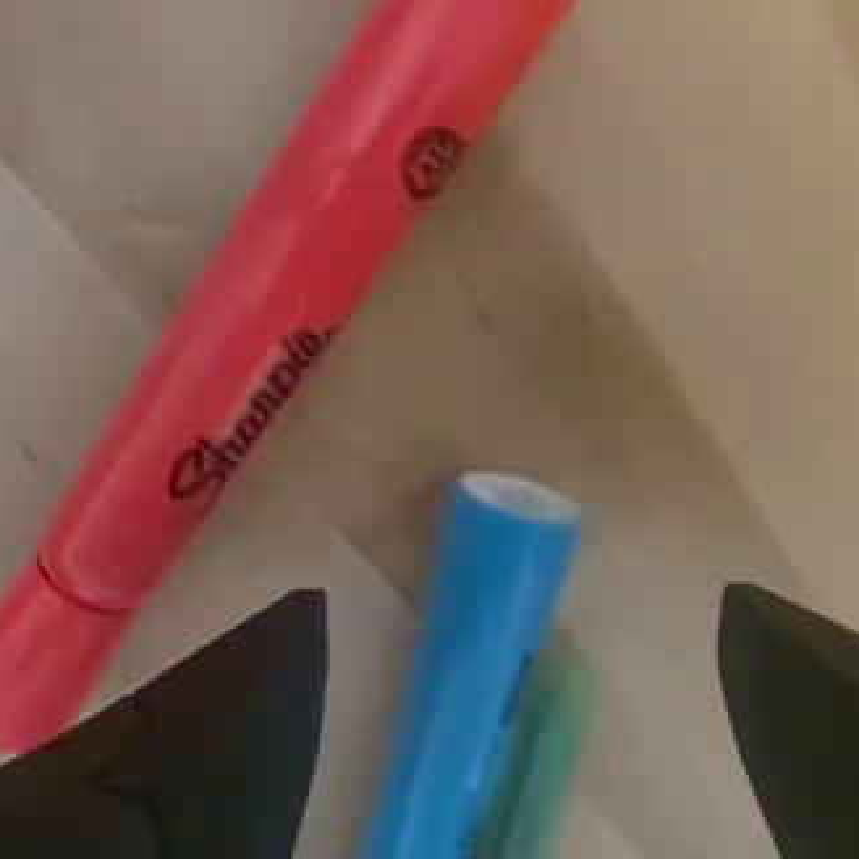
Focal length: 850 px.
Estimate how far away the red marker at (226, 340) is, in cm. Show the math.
Physical size ≈ 1.6 cm
Edges: (182, 309), (295, 389)
Size in pixels = √((295 - 182)² + (389 - 309)²) = 138 px
Distance from the camera = focal length × physical size / size in pixels = 850 × 1.6 / 138 = 9.9 cm
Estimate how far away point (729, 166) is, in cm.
11.3
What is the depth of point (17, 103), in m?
0.102
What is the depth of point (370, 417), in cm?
11.9
